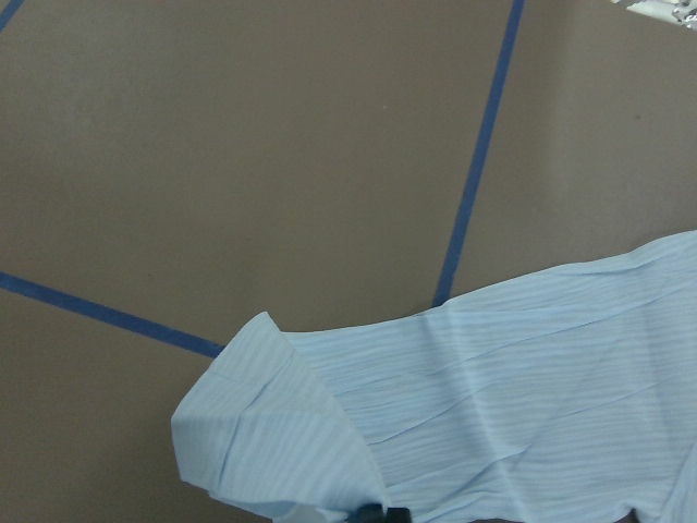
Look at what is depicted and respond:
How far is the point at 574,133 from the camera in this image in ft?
1.391

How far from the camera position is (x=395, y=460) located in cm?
31.9

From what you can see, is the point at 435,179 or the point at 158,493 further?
the point at 435,179

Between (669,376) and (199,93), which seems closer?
(669,376)

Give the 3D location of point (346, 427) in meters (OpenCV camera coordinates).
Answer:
(-0.001, 0.063, 0.196)

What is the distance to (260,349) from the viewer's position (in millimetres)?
246

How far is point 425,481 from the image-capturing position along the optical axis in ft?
1.040

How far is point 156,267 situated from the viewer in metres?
0.357

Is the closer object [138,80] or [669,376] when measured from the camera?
[669,376]

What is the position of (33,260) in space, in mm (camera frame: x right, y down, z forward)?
(-220, -2, 352)

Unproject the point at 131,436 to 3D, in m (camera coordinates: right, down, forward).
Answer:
(-0.136, 0.107, 0.316)

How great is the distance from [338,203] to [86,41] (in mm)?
254

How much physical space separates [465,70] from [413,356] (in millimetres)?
256

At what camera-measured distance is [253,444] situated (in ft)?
0.679

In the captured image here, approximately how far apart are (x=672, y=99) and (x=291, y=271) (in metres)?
0.370

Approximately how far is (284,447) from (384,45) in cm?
36.3

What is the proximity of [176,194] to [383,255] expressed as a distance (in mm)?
161

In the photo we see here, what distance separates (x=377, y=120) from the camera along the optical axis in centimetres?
41.4

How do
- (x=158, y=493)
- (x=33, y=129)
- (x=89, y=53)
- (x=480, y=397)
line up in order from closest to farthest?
(x=158, y=493) < (x=480, y=397) < (x=33, y=129) < (x=89, y=53)

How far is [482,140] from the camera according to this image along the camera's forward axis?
16.34 inches

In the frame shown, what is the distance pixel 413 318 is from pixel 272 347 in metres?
0.137

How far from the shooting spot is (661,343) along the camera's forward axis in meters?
0.364

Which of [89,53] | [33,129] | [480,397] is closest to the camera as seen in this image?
[480,397]
